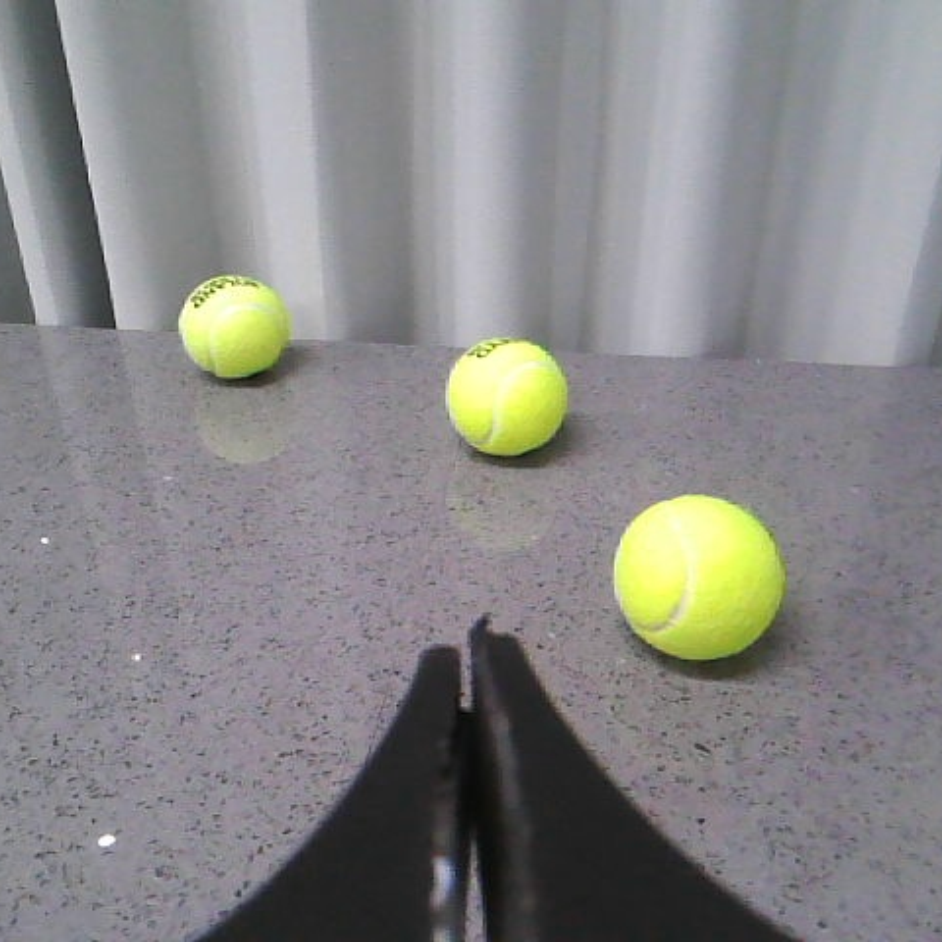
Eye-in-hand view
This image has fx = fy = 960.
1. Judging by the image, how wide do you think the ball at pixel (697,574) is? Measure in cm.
~6.7 cm
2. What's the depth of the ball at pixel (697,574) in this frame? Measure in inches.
~14.4 in
